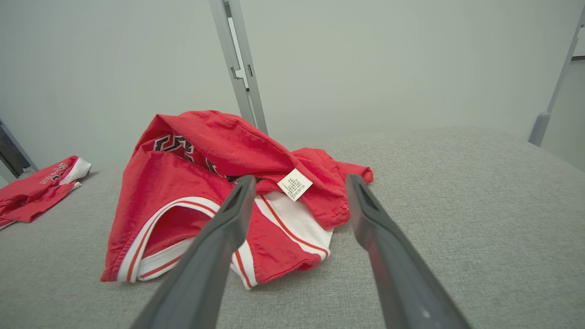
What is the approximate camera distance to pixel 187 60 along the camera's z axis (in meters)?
0.693

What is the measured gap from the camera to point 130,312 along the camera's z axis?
20.3 centimetres

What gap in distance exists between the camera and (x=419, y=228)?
0.766 feet

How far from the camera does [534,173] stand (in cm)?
28.5

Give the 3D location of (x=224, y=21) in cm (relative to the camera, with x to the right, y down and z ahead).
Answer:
(-19.4, -41.1, 63.7)

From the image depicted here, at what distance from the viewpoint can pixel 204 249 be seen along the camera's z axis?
6.8 centimetres

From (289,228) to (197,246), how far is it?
0.178 m

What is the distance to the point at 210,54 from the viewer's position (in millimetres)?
680

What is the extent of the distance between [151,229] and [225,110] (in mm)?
608

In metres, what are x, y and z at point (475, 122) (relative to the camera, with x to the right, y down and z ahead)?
(0.614, -0.141, 0.736)

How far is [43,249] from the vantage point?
291 millimetres

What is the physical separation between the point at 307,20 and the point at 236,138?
0.527 metres

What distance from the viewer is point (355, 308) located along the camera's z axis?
181 mm

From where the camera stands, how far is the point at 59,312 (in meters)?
0.212

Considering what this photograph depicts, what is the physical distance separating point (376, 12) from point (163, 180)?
2.209ft

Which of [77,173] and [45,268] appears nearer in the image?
[45,268]

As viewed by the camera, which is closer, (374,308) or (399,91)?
(374,308)

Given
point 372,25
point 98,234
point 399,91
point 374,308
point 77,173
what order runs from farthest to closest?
point 399,91
point 372,25
point 77,173
point 98,234
point 374,308

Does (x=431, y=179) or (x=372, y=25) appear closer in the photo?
(x=431, y=179)

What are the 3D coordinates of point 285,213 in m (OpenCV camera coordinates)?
(-0.006, 0.055, 0.253)

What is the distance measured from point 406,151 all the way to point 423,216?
15.1 centimetres

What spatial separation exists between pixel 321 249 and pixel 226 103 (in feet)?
2.173

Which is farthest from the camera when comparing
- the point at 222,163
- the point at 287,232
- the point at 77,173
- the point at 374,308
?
the point at 77,173
